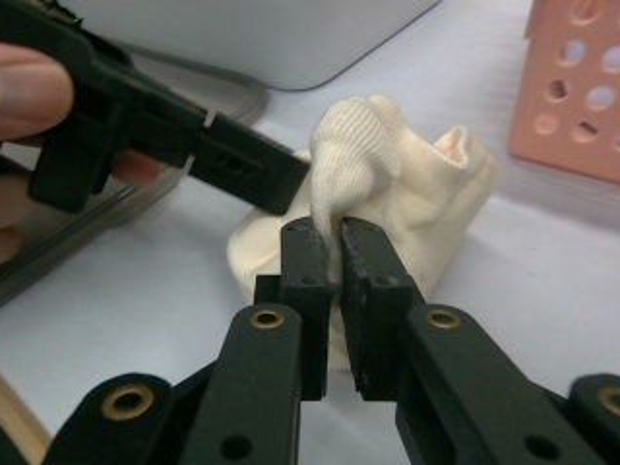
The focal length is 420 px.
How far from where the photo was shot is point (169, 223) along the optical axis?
19.5cm

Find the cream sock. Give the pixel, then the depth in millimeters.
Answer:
(390, 185), 108 millimeters

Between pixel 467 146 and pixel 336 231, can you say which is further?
pixel 467 146

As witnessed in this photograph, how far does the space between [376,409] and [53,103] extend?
0.398 ft

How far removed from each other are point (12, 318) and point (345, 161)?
6.01 inches

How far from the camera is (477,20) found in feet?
1.090

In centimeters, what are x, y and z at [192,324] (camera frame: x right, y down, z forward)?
(-4.4, 3.4, 15.5)

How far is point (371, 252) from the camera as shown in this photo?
3.34 inches

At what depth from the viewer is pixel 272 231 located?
14.9 centimetres

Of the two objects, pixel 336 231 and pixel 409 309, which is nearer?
pixel 409 309

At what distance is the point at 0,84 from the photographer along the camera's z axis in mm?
94

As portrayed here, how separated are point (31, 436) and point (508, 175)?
212 mm

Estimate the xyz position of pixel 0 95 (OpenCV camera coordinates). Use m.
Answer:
(-0.072, -0.032, 0.095)

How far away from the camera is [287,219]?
15.0 centimetres

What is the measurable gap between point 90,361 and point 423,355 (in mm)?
130

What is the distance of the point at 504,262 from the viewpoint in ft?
0.529

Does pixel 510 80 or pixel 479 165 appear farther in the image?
pixel 510 80

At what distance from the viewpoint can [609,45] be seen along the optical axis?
0.153 m
